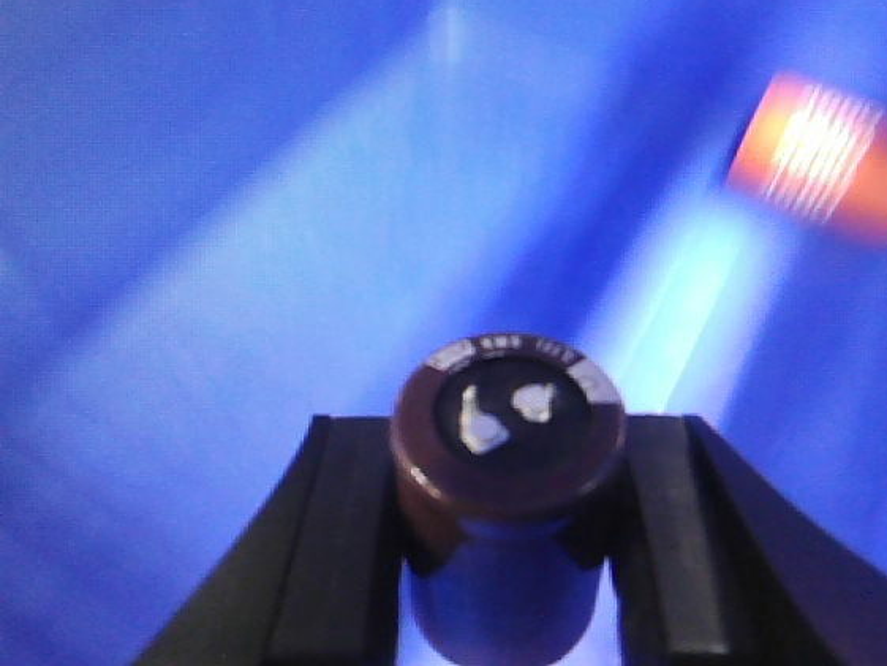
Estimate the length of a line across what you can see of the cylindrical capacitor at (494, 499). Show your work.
Real size ≈ 2.4 cm
Opposite edges: (399, 499), (604, 499)
Size in pixels = 604 - 399 = 205 px
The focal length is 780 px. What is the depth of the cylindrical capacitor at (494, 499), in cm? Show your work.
Depth = focal length · real size / size in pixels = 780 · 2.4 / 205 = 9.1 cm
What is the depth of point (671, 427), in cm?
10.6
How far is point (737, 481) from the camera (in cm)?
9.2
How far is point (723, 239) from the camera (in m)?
0.376
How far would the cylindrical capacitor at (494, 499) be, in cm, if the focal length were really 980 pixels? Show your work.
Depth = focal length · real size / size in pixels = 980 · 2.4 / 205 = 11.5 cm
